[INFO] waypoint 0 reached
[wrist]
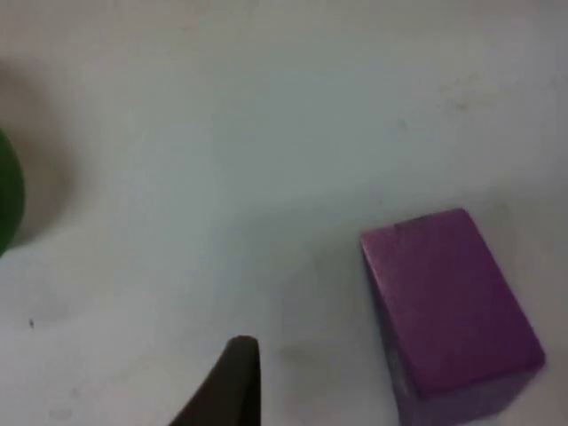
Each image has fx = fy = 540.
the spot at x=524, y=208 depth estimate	14.9 cm
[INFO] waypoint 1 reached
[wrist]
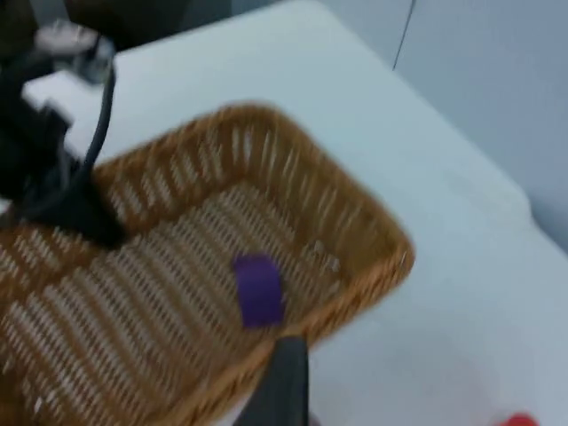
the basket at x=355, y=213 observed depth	51.6 cm
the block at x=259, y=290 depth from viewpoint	52.1 cm
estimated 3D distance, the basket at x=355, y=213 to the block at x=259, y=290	11.9 cm
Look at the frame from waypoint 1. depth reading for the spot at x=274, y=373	9.8 cm
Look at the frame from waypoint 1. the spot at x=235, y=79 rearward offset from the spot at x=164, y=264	19.4 cm
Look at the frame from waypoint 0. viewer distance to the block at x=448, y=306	12.6 cm
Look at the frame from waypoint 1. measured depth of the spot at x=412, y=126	74.3 cm
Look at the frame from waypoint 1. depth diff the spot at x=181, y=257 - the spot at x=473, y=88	-15.5 cm
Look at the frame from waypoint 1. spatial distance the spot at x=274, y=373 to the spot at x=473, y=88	72.0 cm
